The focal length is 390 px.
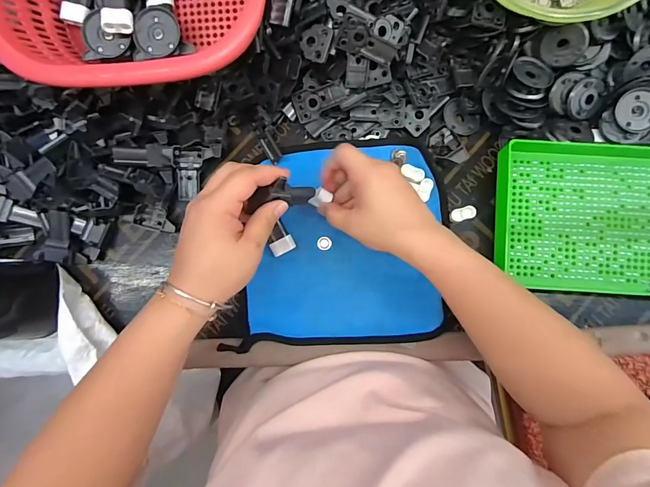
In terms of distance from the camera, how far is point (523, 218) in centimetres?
40.8

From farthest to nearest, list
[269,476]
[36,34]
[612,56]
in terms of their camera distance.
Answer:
[612,56]
[36,34]
[269,476]

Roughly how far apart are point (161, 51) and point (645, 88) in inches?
18.61

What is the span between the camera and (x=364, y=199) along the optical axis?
1.119 ft

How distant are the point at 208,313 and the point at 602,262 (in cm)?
39.4

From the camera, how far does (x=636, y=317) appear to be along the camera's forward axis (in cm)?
40.2

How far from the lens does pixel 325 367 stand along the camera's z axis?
39.0 cm

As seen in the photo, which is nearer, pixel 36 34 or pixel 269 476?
pixel 269 476

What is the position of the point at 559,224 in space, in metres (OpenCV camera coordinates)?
(0.247, -0.020, 0.406)

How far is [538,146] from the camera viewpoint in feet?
1.315

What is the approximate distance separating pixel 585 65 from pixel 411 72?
17.6cm

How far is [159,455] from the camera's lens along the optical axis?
41.3cm

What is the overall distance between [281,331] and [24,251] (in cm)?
30.3

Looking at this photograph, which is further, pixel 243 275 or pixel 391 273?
pixel 391 273

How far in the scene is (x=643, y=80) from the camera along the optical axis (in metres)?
0.379

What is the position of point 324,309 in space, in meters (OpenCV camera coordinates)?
(-0.001, 0.072, 0.423)

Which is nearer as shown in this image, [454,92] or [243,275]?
[243,275]

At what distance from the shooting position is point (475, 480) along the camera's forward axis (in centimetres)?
24.9

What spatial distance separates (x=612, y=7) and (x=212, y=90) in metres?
0.376

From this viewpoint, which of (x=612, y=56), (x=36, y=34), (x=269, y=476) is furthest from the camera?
(x=612, y=56)

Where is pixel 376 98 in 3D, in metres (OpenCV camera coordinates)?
(0.055, -0.155, 0.413)

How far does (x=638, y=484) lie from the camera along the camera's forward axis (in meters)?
0.240

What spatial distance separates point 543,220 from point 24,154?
21.55 inches
